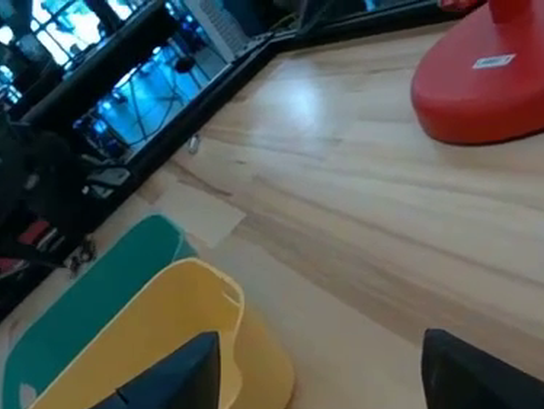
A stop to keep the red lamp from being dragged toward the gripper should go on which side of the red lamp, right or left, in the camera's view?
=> left
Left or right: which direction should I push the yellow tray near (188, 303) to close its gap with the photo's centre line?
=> right
